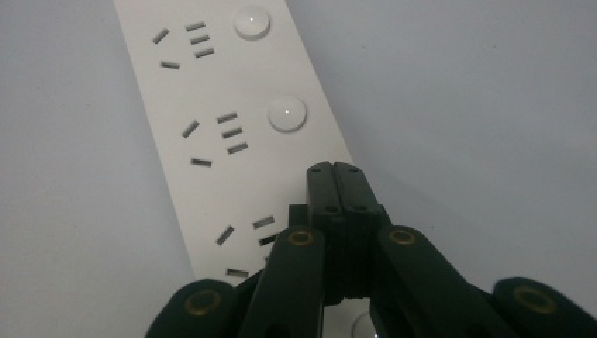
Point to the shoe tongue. I can't find the shoe tongue in this picture.
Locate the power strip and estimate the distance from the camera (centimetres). (233, 134), 11.3 cm
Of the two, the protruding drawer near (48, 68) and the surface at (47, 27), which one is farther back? I can't spot any protruding drawer.
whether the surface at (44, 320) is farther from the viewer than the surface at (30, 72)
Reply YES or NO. NO
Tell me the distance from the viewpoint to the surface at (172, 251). around 13.4 cm
